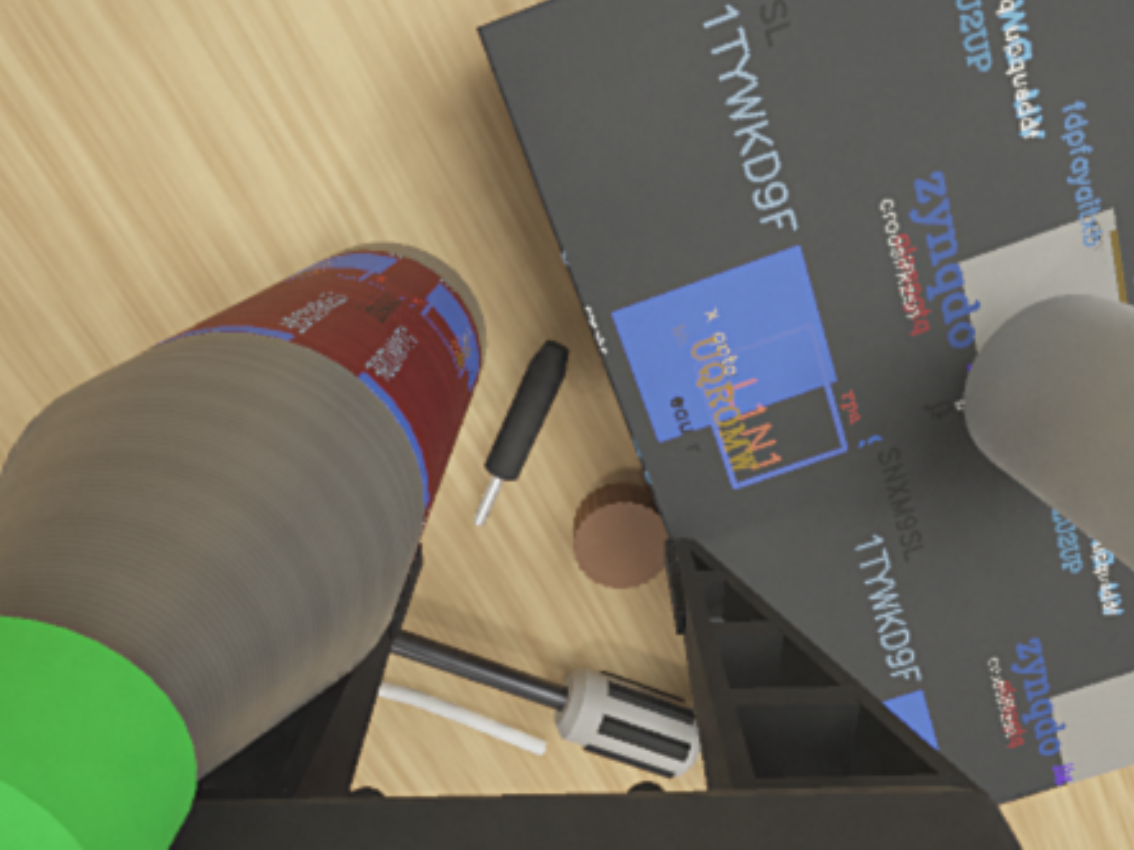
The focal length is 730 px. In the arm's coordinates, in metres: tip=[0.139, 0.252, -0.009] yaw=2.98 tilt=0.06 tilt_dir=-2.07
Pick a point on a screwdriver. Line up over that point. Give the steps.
Screwdriver: at (582, 707)
Going straight down, the gripper lands at: (549, 462)
Gap right in the picture ≈ 0.009 m
Gap up in the picture ≈ -0.070 m
Picture right, in the arm's axes = (cos(yaw), sin(yaw)) = (cos(2.98), sin(2.98)) = (-0.987, 0.161)
Picture up, in the arm's axes = (-sin(yaw), cos(yaw)) = (-0.161, -0.987)
Move = gap right * picture right + gap up * picture up = 0.009 * (-0.987, 0.161) + (-0.070) * (-0.161, -0.987) = (0.002, 0.071) m
Target = tip + move = (0.139, 0.252) + (0.002, 0.071) = (0.141, 0.323) m
Distance to move = sqrt(0.002^2 + 0.071^2) = 0.071 m
Already lined up (within 0.02 m)? 0.071 >= 0.02, so no
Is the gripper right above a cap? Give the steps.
Cap: at (620, 536)
Going straight down, the gripper lands at: (549, 462)
Gap right in the picture ≈ 0.021 m
Gap up in the picture ≈ -0.018 m
Picture right, in the arm's axes = (cos(yaw), sin(yaw)) = (cos(2.98), sin(2.98)) = (-0.987, 0.161)
Picture up, in the arm's axes = (-sin(yaw), cos(yaw)) = (-0.161, -0.987)
Move = gap right * picture right + gap up * picture up = 0.021 * (-0.987, 0.161) + (-0.018) * (-0.161, -0.987) = (-0.018, 0.021) m
Target = tip + move = (0.139, 0.252) + (-0.018, 0.021) = (0.121, 0.273) m
Distance to move = sqrt((-0.018)^2 + 0.021^2) = 0.028 m
Lined up (within 0.02 m)? 0.028 >= 0.02, so no
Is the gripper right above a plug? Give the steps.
Plug: at (523, 421)
Going straight down, the gripper lands at: (549, 462)
Gap right in the picture ≈ -0.006 m
Gap up in the picture ≈ 0.017 m
Picture right, in the arm's axes = (cos(yaw), sin(yaw)) = (cos(2.98), sin(2.98)) = (-0.987, 0.161)
Picture up, in the arm's axes = (-sin(yaw), cos(yaw)) = (-0.161, -0.987)
Move = gap right * picture right + gap up * picture up = -0.006 * (-0.987, 0.161) + 0.017 * (-0.161, -0.987) = (0.003, -0.018) m
Target = tip + move = (0.139, 0.252) + (0.003, -0.018) = (0.142, 0.234) m
Distance to move = sqrt(0.003^2 + (-0.018)^2) = 0.018 m
Lined up (within 0.02 m)? 0.018 < 0.02, so yes
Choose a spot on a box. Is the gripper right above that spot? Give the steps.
Box: at (871, 239)
Going straight down, the gripper lands at: (549, 462)
Gap right in the picture ≈ 0.071 m
Gap up in the picture ≈ 0.070 m
Picture right, in the arm's axes = (cos(yaw), sin(yaw)) = (cos(2.98), sin(2.98)) = (-0.987, 0.161)
Picture up, in the arm's axes = (-sin(yaw), cos(yaw)) = (-0.161, -0.987)
Move = gap right * picture right + gap up * picture up = 0.071 * (-0.987, 0.161) + 0.070 * (-0.161, -0.987) = (-0.081, -0.058) m
Target = tip + move = (0.139, 0.252) + (-0.081, -0.058) = (0.058, 0.194) m
Distance to move = sqrt((-0.081)^2 + (-0.058)^2) = 0.100 m
Lined up (within 0.02 m)? 0.100 >= 0.02, so no
